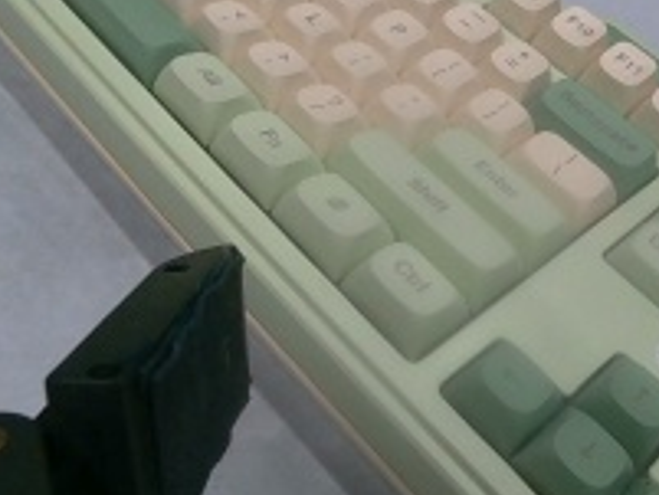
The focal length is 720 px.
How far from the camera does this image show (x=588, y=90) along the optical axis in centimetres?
18.9

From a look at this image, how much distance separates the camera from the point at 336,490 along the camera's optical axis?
0.476 feet

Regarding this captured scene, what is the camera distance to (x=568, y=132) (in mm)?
181

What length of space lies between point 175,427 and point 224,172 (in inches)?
3.96

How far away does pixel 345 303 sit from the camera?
0.148m

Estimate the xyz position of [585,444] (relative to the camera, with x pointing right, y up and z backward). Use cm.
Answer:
(4.8, -3.7, -12.6)

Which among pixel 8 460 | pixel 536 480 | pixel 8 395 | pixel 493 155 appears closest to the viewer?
pixel 8 460

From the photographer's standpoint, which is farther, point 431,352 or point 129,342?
point 431,352

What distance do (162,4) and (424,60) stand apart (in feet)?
0.229

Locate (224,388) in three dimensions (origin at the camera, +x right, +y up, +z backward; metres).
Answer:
(-0.013, -0.018, -0.091)

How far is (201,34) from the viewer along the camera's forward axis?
0.190m

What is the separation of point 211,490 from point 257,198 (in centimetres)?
6.3

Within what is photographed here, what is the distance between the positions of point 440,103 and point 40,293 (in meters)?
0.106

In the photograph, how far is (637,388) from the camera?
13.6cm

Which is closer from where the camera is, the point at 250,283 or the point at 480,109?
the point at 250,283

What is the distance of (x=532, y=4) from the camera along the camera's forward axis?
209 mm

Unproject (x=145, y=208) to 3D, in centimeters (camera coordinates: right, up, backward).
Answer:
(-4.4, 0.9, -18.2)

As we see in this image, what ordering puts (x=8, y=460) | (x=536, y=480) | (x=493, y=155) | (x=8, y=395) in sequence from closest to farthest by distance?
(x=8, y=460), (x=536, y=480), (x=8, y=395), (x=493, y=155)

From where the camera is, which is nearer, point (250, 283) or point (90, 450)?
point (90, 450)

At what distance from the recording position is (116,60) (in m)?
0.184

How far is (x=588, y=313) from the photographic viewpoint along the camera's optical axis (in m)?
0.154

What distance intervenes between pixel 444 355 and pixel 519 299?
0.077 feet

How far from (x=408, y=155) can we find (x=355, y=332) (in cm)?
4.7
